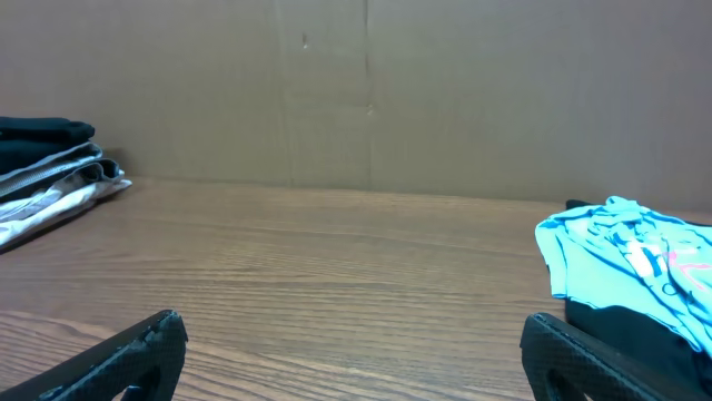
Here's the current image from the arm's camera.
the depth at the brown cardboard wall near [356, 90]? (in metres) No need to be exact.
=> 0.60 meters
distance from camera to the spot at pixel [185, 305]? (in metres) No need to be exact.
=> 0.39 meters
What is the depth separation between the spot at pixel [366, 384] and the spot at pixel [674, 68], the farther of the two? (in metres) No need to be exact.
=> 0.21 meters
